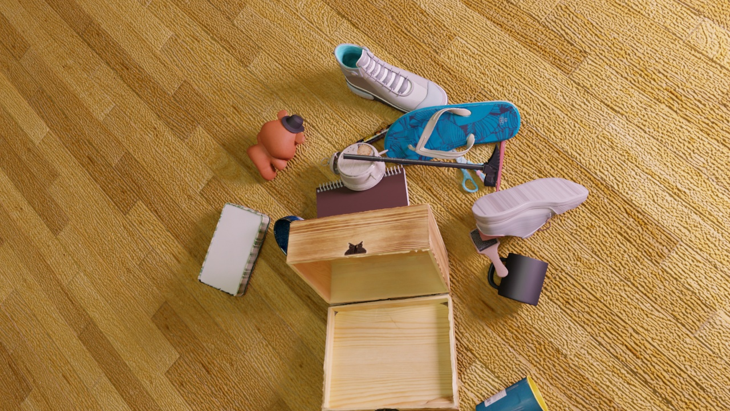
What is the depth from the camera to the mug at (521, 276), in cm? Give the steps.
Edges: (488, 269), (543, 284)
Physical size across the line of sight ≈ 11.3 cm
Size in pixels = sqrt((543 - 488)^2 + (284 - 269)^2) = 57 px
Focal length ≈ 520 px
Depth = focal length * physical size / size in pixels = 520 * 11.3 / 57 = 103.1 cm
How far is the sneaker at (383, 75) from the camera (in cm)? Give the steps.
Edges: (336, 47), (446, 104)
Physical size across the line of sight ≈ 26.8 cm
Size in pixels = sqrt((446 - 336)^2 + (104 - 47)^2) = 124 px
Depth = focal length * physical size / size in pixels = 520 * 26.8 / 124 = 112.4 cm
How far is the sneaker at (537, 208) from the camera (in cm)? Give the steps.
Edges: (476, 225), (588, 191)
Physical size across the line of sight ≈ 23.6 cm
Size in pixels = sqrt((588 - 476)^2 + (225 - 191)^2) = 117 px
Depth = focal length * physical size / size in pixels = 520 * 23.6 / 117 = 104.9 cm
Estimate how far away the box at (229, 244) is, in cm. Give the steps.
Edges: (249, 208), (220, 290)
Physical size across the line of sight ≈ 20.7 cm
Size in pixels = sqrt((249 - 220)^2 + (290 - 208)^2) = 87 px
Depth = focal length * physical size / size in pixels = 520 * 20.7 / 87 = 123.7 cm
